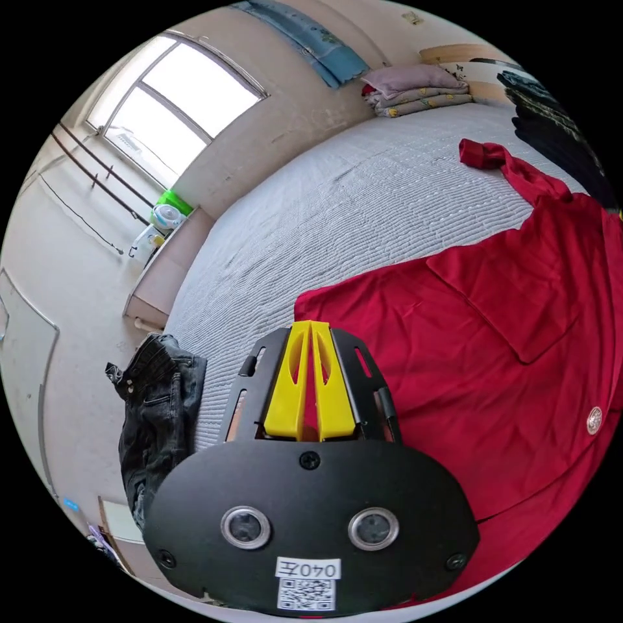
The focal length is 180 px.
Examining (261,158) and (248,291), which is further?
(261,158)

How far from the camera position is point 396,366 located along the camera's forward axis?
155 millimetres

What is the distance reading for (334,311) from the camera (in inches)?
8.91

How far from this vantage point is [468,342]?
125 millimetres

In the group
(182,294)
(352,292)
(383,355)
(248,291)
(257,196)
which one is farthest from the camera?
(257,196)

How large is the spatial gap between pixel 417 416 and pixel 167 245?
1594 mm

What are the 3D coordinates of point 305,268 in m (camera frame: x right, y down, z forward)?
(-0.016, -0.085, 0.315)

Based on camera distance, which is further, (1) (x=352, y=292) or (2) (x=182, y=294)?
(2) (x=182, y=294)

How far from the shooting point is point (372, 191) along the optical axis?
33.0cm

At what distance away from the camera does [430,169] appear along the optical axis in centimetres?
26.9

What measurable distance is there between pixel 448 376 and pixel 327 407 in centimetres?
12.1

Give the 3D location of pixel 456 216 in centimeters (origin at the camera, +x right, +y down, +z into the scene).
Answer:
(20.4, -14.5, 19.3)

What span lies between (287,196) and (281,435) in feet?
2.49

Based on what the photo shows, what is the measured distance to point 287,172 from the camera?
0.90 m

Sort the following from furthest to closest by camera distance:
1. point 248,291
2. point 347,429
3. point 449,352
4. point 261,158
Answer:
point 261,158
point 248,291
point 449,352
point 347,429

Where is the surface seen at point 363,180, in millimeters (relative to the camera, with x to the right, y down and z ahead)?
(119, -340, 375)

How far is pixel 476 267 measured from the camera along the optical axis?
0.471 ft

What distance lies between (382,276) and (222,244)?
0.84 metres

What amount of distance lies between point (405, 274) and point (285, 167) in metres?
1.40

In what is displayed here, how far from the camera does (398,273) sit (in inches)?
7.75

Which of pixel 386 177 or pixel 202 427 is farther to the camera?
pixel 386 177

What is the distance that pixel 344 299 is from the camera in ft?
0.74

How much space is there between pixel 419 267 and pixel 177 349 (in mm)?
490
